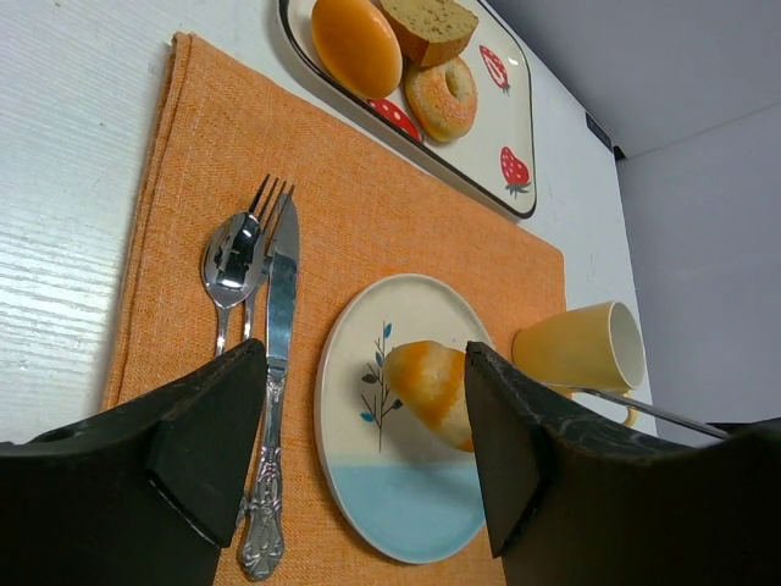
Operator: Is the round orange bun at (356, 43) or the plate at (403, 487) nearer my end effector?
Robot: The plate is nearest.
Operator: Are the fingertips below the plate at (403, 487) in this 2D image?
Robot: No.
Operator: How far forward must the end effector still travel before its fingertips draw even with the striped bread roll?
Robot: About 71mm, forward only.
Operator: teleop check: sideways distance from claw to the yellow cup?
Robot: That's 184mm right.
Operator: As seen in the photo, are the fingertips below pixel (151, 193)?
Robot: Yes.
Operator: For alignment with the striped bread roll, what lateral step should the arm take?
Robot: Something like 31mm right.
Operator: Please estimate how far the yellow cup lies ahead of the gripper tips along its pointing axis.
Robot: That'd be 150mm.
